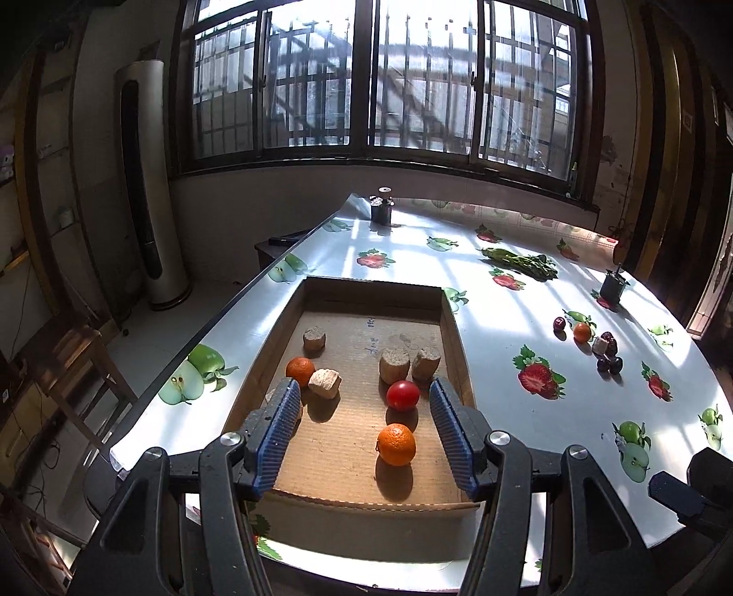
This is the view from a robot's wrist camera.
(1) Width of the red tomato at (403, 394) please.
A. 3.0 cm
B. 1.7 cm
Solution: A
